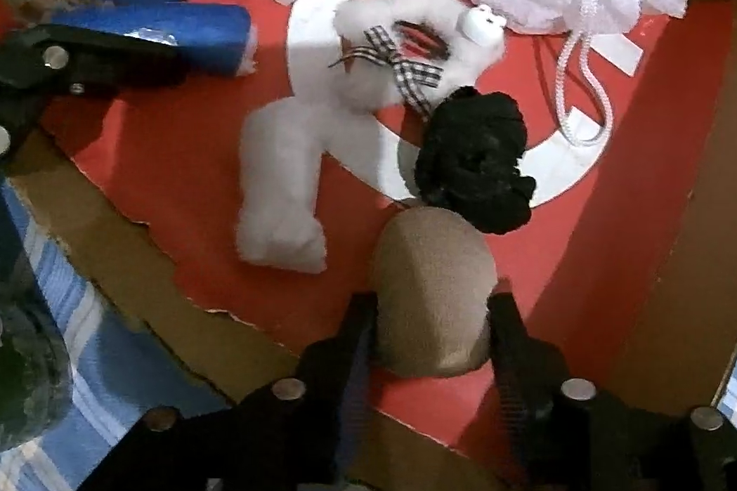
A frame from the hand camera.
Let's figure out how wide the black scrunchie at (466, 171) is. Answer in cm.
About 2.8 cm.
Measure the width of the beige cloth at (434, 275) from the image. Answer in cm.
About 3.0 cm.
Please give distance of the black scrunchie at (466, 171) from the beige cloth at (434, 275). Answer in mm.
About 30 mm.
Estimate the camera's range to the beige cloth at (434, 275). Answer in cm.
About 10.9 cm.
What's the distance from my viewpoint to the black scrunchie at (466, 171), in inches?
About 4.7 in.
